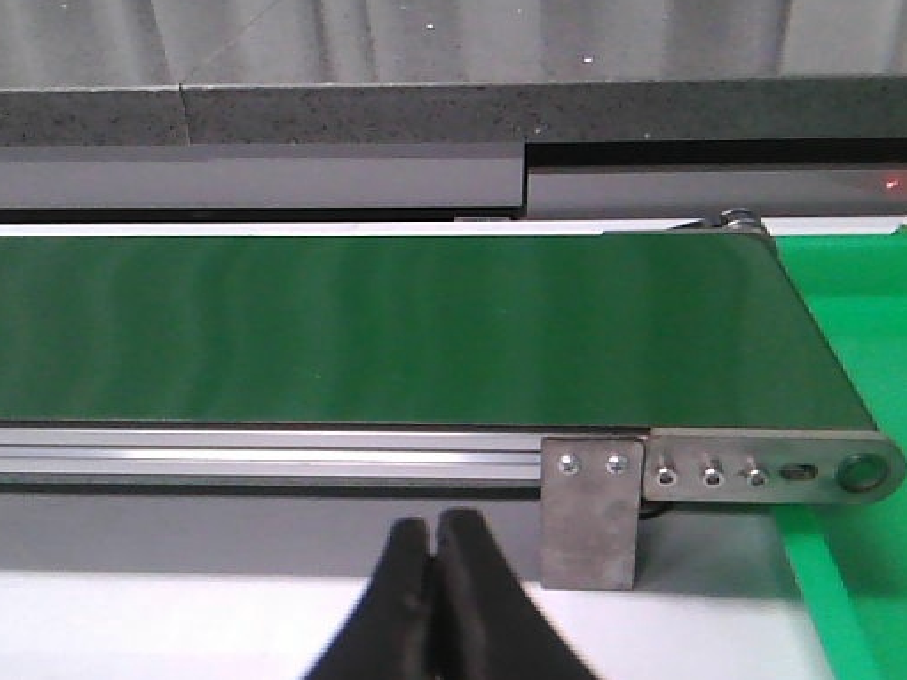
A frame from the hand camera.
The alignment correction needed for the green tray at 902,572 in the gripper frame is 16.7 centimeters right and 11.8 centimeters down.
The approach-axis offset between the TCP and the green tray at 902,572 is 17.3 centimeters.
